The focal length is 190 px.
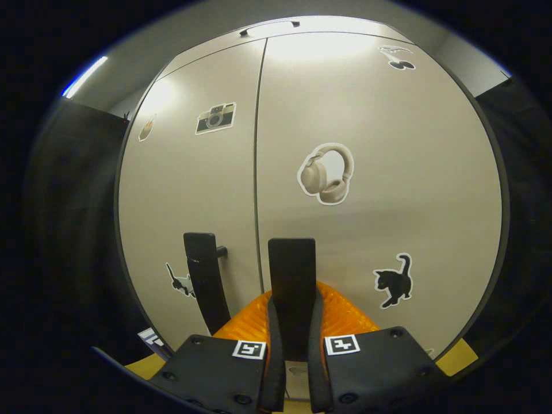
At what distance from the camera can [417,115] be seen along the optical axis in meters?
0.115

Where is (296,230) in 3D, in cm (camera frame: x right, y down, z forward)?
(1.6, 2.1, 14.4)

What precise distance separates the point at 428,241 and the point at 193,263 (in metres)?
0.191

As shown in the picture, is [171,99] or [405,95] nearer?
[405,95]

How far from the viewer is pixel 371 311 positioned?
0.121 m

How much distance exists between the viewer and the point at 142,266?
0.663 feet

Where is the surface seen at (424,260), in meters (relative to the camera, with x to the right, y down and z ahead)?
(0.122, 0.050, 0.111)

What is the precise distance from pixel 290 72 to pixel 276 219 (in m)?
0.184

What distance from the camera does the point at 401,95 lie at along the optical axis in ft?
0.391

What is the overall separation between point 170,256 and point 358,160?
223 millimetres

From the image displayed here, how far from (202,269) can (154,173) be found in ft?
0.509

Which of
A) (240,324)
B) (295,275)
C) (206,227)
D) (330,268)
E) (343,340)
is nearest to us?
(343,340)

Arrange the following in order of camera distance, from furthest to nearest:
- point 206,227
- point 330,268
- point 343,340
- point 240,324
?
point 206,227 > point 330,268 > point 240,324 > point 343,340

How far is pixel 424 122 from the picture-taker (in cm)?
11.3

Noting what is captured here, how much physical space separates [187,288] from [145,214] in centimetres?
11.6

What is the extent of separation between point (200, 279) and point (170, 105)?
0.260 meters

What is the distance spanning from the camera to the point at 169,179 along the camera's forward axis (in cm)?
18.5

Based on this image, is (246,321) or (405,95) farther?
(405,95)

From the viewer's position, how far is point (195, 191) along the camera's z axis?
6.89 inches

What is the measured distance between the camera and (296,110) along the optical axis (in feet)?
0.490

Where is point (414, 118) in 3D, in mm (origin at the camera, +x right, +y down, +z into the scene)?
(126, -97, 116)

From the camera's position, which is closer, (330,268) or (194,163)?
(330,268)

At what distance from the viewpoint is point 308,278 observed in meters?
0.107
